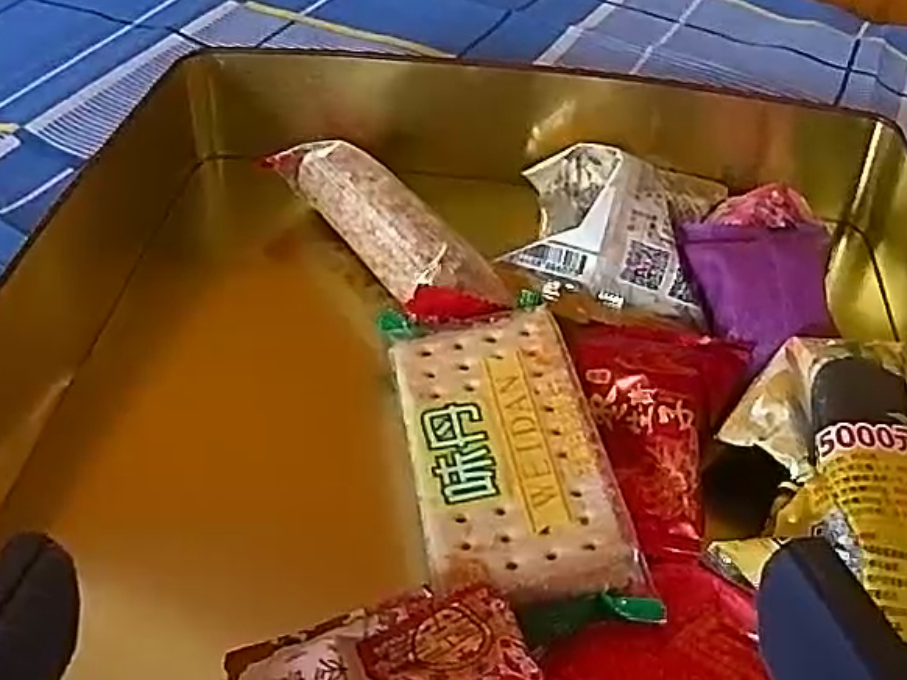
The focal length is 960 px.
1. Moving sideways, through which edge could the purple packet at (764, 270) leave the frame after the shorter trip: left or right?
right
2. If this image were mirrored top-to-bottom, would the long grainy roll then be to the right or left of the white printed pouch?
left
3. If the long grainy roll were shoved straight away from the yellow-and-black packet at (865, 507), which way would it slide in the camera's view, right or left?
left
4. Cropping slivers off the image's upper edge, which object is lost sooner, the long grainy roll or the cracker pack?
the long grainy roll
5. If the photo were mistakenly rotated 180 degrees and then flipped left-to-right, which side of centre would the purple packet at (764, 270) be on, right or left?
right
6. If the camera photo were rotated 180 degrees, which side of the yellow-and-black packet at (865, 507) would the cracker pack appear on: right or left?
right
